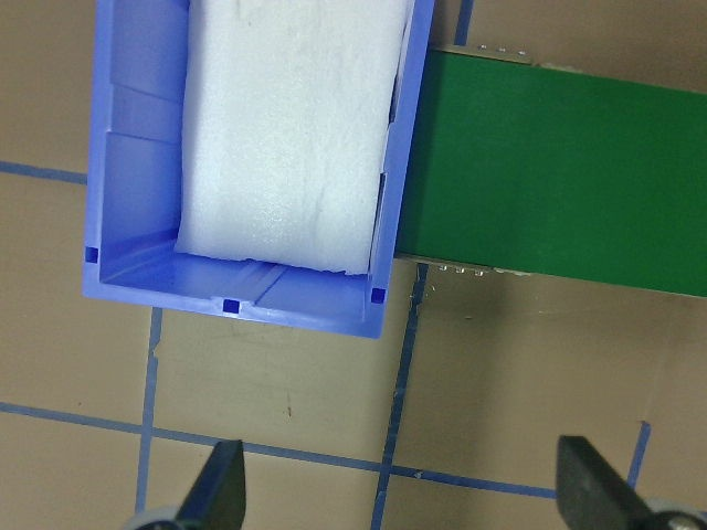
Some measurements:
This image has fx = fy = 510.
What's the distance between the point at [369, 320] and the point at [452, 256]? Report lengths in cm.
roughly 9.6 cm
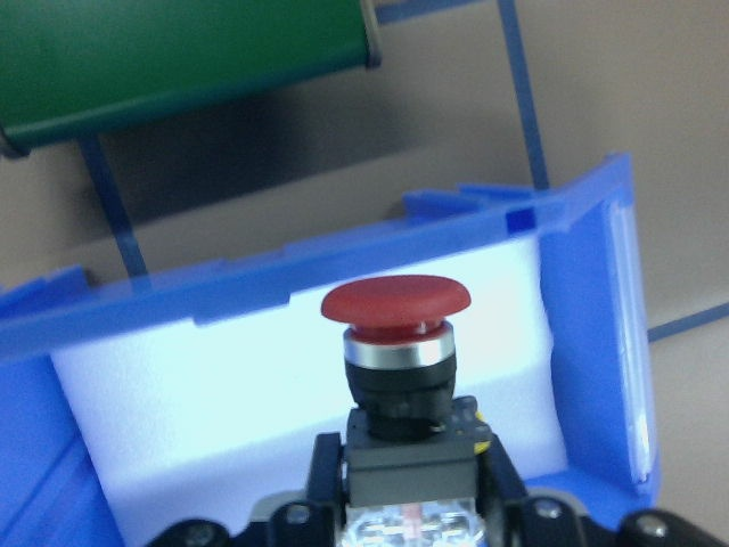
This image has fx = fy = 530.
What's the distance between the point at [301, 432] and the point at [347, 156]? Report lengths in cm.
roughly 15.5 cm
